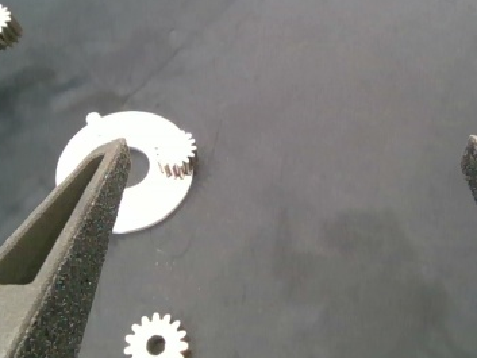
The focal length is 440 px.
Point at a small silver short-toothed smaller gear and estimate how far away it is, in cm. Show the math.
Location: (158, 346)
Edges: (124, 353), (185, 341)
Span in pixels = √((185 − 124)² + (353 − 341)²) = 62 px
Real span ≈ 5.0 cm
Depth = focal length × real span / span in pixels = 440 × 5.0 / 62 = 35.5 cm
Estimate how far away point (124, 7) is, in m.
0.568
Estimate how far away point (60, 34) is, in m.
0.543
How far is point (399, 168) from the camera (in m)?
0.468
